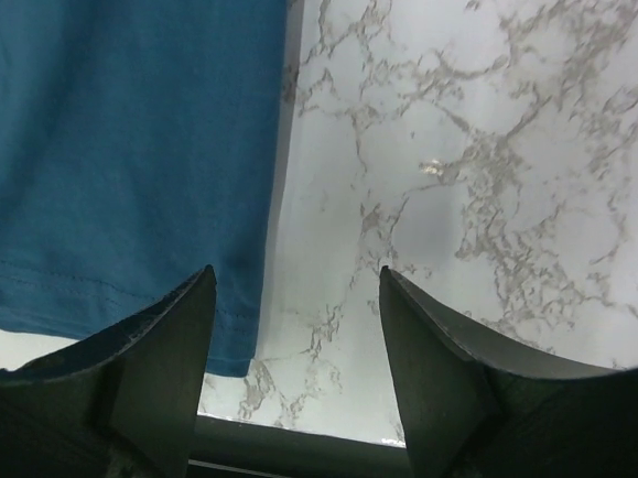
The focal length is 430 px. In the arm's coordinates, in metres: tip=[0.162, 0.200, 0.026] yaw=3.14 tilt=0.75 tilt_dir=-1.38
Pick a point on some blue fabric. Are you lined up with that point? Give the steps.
Blue fabric: at (117, 75)
Going straight down, the gripper lands at: (304, 267)
Gap right in the image ≈ -0.065 m
Gap up in the image ≈ 0.072 m
Image right, in the arm's axes = (cos(yaw), sin(yaw)) = (cos(3.14), sin(3.14)) = (-1.000, 0.002)
Image up, in the arm's axes = (-sin(yaw), cos(yaw)) = (-0.002, -1.000)
Move = gap right * image right + gap up * image up = -0.065 * (-1.000, 0.002) + 0.072 * (-0.002, -1.000) = (0.065, -0.072) m
Target = tip + move = (0.162, 0.200) + (0.065, -0.072) = (0.227, 0.128) m
Distance to move = sqrt(0.065^2 + (-0.072)^2) = 0.097 m
Lined up (within 0.02 m)? 0.097 >= 0.02, so no
